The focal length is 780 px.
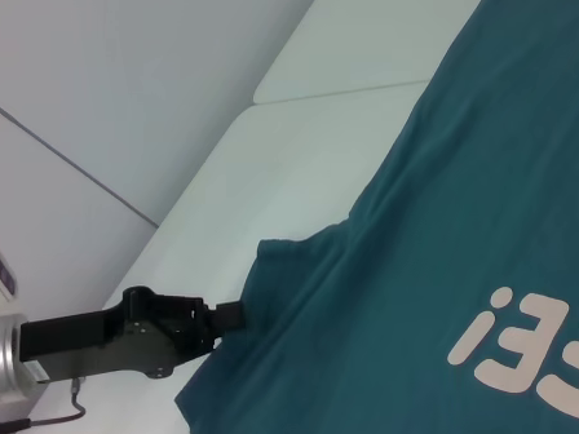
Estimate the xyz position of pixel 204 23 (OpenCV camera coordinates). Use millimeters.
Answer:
(-99, -227, 915)

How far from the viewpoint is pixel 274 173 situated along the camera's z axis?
2.400 ft

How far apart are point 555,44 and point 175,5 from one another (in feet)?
1.651

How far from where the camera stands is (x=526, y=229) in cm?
43.8

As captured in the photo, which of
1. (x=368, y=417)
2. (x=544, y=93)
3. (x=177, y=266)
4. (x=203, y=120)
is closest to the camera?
(x=368, y=417)

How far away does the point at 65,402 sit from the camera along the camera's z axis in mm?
769

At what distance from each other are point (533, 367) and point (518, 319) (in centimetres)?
3.1

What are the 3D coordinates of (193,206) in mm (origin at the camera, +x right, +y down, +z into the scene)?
(-102, -12, 834)

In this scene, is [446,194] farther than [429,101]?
No

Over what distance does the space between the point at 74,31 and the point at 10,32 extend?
64 millimetres

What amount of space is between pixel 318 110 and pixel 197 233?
0.173 m

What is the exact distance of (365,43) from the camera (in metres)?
0.756

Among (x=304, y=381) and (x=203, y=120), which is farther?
(x=203, y=120)

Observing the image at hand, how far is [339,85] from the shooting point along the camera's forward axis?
29.15 inches

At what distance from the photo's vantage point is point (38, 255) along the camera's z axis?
0.860 metres

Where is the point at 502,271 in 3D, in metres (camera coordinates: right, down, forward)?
(0.118, 0.030, 0.433)

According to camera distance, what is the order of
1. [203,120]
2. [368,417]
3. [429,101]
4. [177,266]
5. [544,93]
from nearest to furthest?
1. [368,417]
2. [544,93]
3. [429,101]
4. [177,266]
5. [203,120]

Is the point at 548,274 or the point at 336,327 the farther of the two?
the point at 336,327

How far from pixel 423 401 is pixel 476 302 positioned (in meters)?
0.062

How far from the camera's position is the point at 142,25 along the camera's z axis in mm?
881

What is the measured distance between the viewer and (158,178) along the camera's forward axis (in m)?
0.909

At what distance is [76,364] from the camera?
54.2cm

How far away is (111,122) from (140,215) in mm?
111
